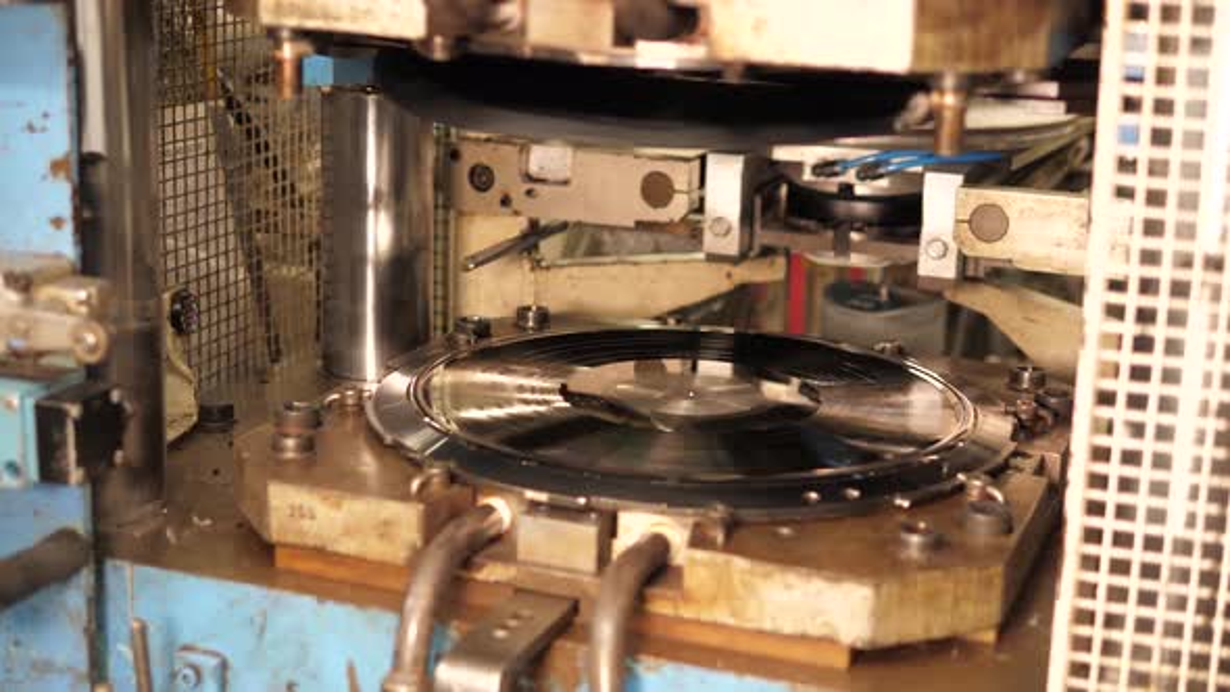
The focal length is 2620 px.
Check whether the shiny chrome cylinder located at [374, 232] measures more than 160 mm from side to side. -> No
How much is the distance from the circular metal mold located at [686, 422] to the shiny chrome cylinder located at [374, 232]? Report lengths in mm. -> 294 mm
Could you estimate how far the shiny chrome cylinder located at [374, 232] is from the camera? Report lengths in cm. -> 161.5 cm
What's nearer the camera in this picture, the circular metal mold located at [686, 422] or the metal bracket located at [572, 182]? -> The circular metal mold
